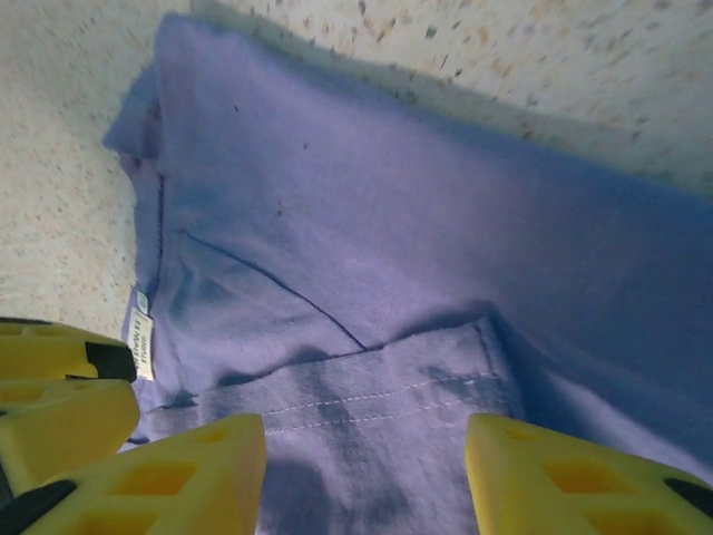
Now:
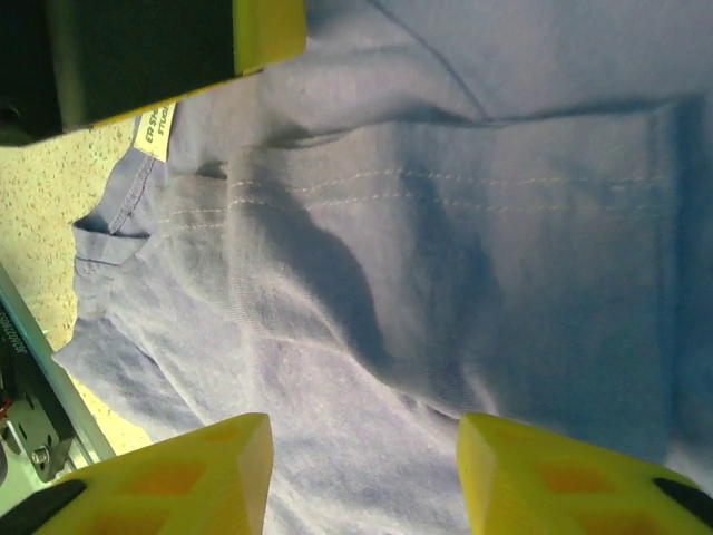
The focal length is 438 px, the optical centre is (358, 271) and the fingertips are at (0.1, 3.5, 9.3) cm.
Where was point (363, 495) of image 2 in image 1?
out of view
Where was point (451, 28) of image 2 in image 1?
[337, 296]
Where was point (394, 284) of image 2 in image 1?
[325, 504]
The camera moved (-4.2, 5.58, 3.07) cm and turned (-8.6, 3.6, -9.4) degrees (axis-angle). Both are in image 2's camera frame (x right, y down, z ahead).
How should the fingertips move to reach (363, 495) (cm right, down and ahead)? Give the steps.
Same point in image 1: out of view, so can't triangulate
Estimated depth ≈ 16.0 cm
Right of the camera = (x − centre x) × depth / focal length = (363 − 358) × 16.0 / 438 = 0.2 cm
Down from the camera = (y − centre y) × depth / focal length = (495 − 271) × 16.0 / 438 = 8.2 cm
From the fingertips = (right, down, depth) − fingertips = (0.2, 8.2, 16.0) − (0.1, 3.5, 9.3) = (0.1, 4.7, 6.7) cm
Between the fingers? no
